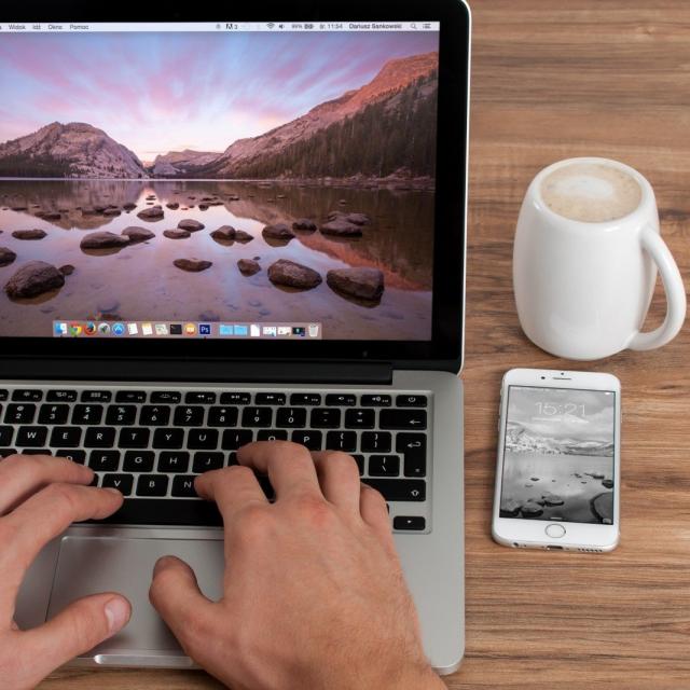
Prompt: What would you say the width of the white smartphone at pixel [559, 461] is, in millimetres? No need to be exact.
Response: 68

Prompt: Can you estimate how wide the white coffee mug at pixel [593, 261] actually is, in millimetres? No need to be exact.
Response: 92

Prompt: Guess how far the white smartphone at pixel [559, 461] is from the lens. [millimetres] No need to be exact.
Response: 816

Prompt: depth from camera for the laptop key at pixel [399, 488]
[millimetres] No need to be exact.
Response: 798

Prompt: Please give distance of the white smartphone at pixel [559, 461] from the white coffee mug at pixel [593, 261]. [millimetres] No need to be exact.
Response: 117

